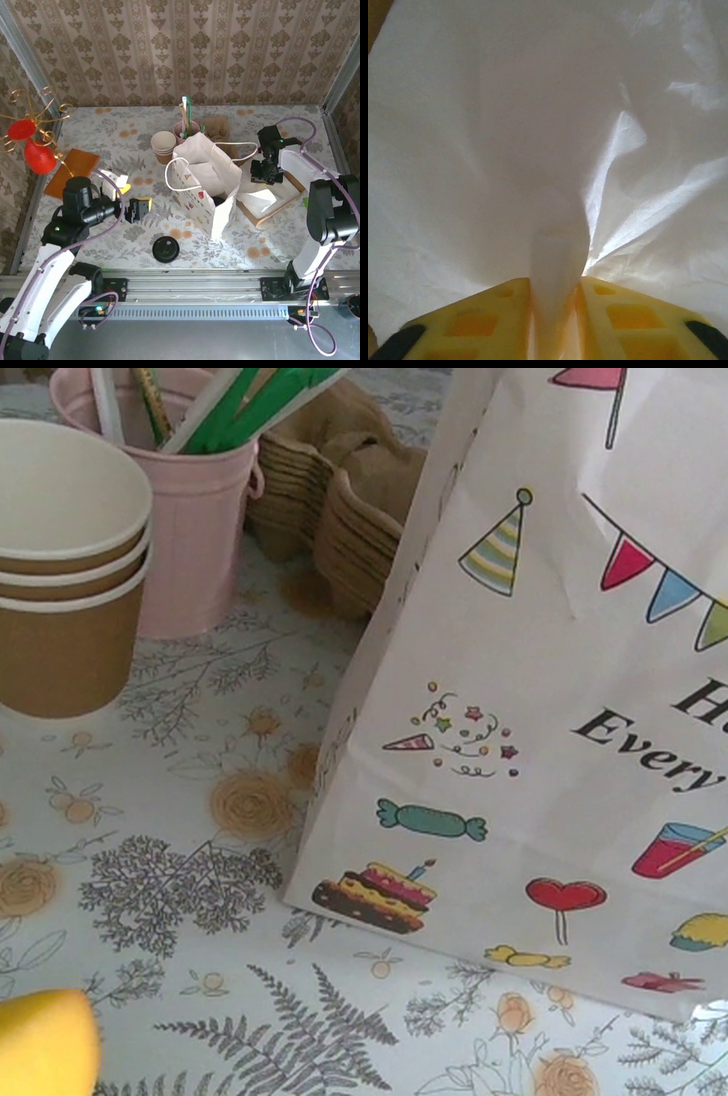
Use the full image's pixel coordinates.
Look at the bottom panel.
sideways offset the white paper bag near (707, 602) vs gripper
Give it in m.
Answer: right 0.065
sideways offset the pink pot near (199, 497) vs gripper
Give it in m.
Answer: left 0.113
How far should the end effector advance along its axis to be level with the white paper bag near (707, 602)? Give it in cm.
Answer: 9.7
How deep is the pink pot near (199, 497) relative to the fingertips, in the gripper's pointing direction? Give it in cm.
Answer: 28.6
